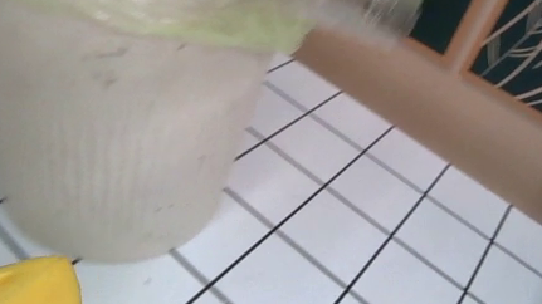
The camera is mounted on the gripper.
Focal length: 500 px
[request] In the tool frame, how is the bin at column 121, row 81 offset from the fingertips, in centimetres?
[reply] 12.7 to the left; 5.6 down; 22.0 forward
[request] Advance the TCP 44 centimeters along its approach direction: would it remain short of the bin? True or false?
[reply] false
